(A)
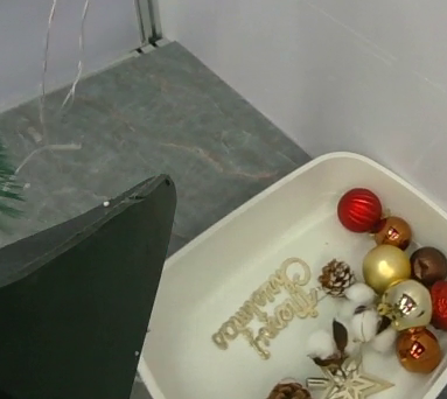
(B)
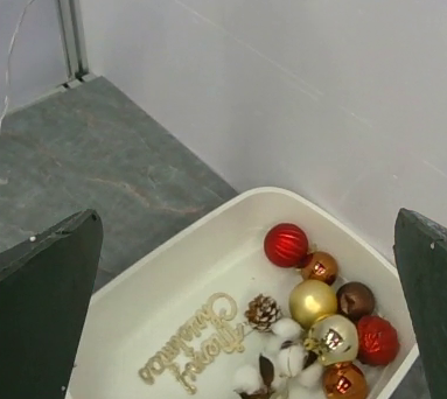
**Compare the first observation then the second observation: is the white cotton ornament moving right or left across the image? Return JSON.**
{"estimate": "left"}

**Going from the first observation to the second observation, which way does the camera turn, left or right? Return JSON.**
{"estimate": "right"}

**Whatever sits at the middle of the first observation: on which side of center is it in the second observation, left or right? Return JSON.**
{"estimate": "left"}

